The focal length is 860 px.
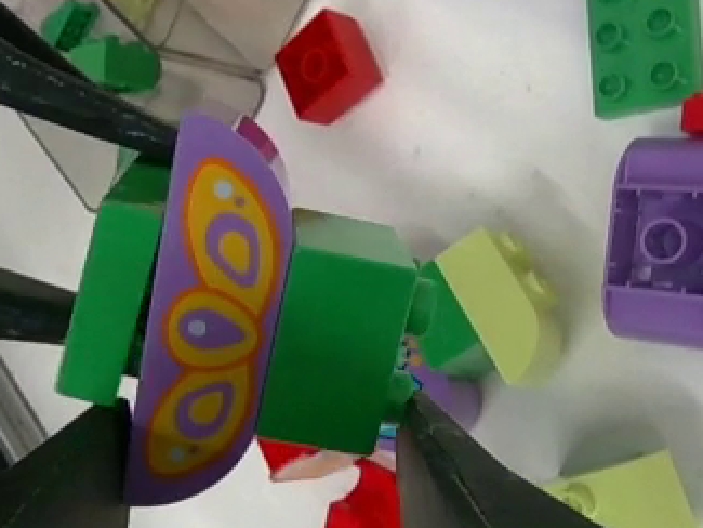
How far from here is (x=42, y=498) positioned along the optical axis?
0.308 ft

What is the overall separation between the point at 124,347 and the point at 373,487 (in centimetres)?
22.6

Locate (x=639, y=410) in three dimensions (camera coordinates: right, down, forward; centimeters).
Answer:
(9.1, 4.7, 27.6)

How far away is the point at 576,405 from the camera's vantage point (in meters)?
0.290

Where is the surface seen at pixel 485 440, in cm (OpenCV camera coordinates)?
(4.8, 6.4, 31.1)

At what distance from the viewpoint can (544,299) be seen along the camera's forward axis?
0.889ft

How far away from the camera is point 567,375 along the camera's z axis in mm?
292

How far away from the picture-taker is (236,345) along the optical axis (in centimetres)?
12.9

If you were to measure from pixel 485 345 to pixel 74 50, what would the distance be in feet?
0.912

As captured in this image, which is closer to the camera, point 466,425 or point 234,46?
point 466,425

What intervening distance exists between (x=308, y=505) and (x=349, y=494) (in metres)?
0.034

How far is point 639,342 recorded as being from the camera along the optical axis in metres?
0.277

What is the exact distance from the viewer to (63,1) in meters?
0.461

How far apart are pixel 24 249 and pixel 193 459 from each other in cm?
43.1

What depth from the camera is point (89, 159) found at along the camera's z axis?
1.273 feet

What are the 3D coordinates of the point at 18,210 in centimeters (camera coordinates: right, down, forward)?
(-20.9, -3.3, 52.6)

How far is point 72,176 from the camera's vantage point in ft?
1.251

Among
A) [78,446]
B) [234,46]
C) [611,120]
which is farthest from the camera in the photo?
[234,46]

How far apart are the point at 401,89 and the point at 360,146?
0.028 meters

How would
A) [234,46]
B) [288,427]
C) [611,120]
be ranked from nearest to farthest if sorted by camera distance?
[288,427] → [611,120] → [234,46]

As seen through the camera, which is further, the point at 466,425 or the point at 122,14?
the point at 122,14

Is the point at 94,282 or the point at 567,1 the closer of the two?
the point at 94,282

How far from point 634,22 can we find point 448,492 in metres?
0.213
